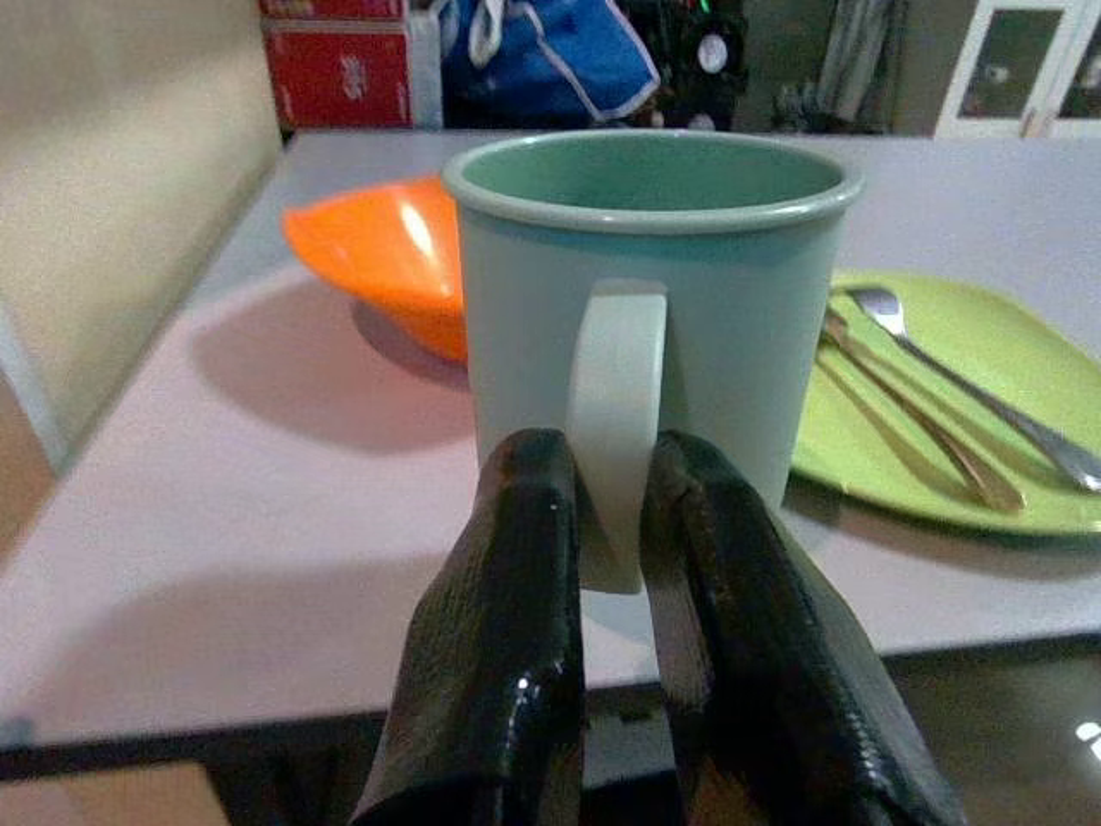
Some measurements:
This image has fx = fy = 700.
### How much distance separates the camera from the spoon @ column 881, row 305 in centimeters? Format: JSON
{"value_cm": 34}

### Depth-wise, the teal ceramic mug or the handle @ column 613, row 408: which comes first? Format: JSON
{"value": "handle"}

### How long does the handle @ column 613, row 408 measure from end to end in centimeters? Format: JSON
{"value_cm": 5}

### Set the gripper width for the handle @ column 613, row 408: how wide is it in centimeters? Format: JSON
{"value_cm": 1}

